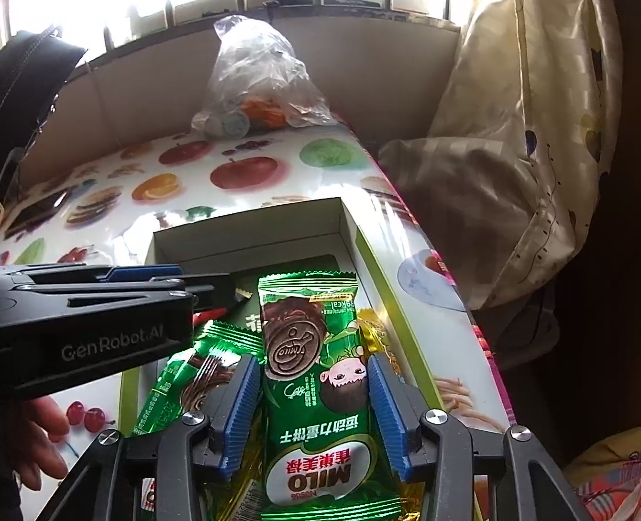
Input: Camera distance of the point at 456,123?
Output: 51 centimetres or so.
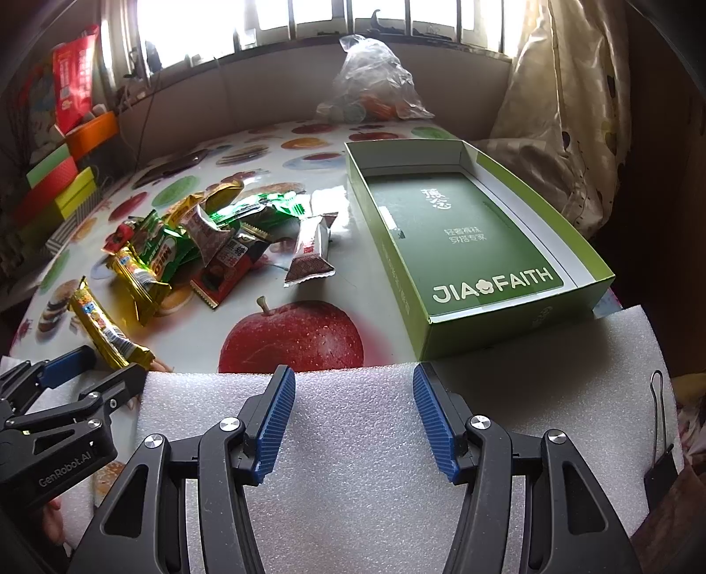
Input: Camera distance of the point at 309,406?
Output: 12 centimetres or so.
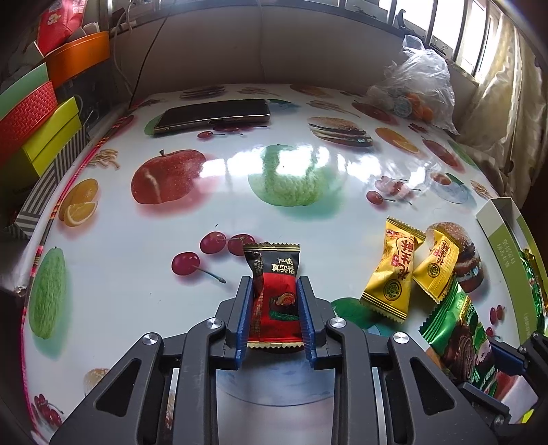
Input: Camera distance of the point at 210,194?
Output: 17 centimetres or so.
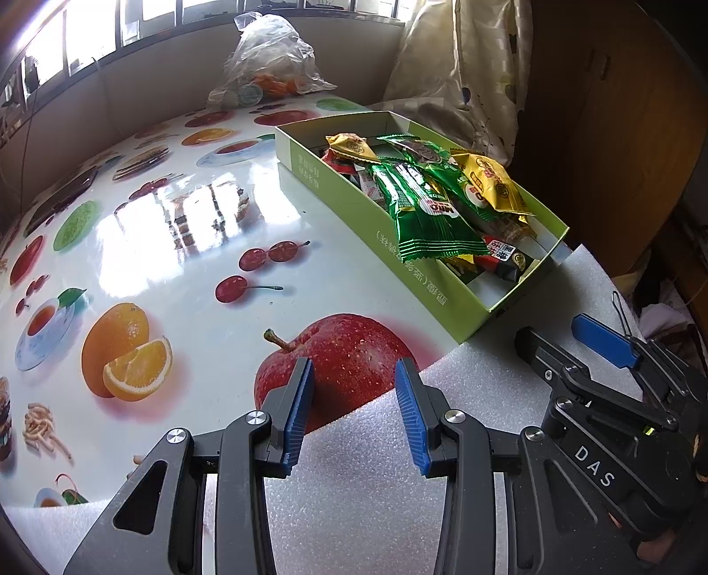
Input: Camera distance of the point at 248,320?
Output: 14 centimetres or so.
